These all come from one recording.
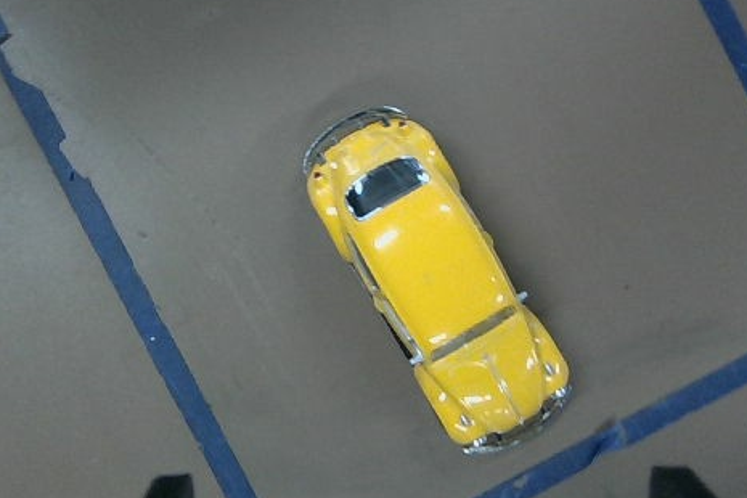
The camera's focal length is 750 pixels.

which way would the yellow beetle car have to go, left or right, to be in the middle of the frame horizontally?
left
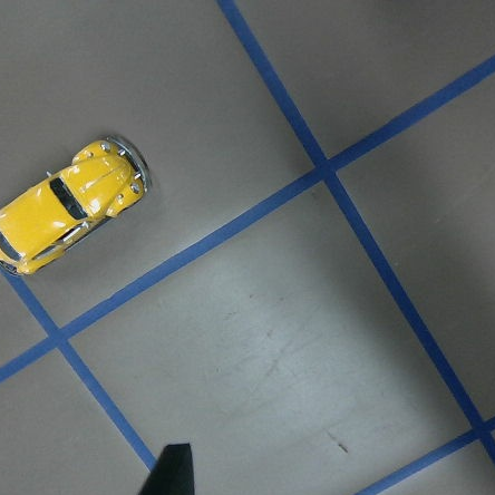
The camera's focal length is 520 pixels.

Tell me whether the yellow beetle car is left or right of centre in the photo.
left
